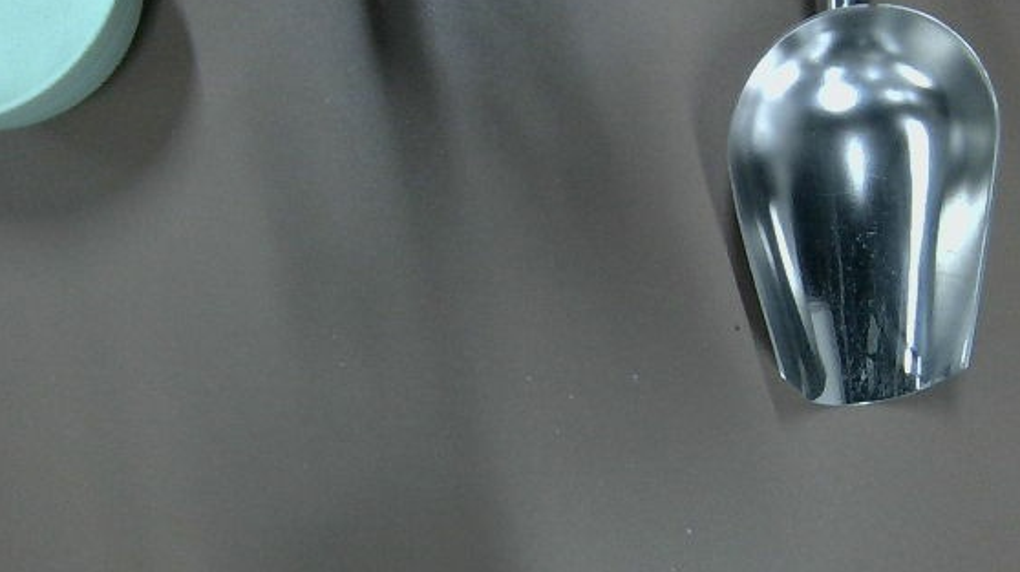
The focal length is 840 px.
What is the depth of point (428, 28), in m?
0.36
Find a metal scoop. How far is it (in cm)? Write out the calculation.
Location: (865, 119)
Endpoints: (730, 137), (997, 137)
Size in pixels = 997 − 730 = 267 px
True size ≈ 9.4 cm
Distance = focal length × true size ÷ size in pixels = 840 × 9.4 ÷ 267 = 29.6 cm
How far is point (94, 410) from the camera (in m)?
0.36
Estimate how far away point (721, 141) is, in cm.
34.7
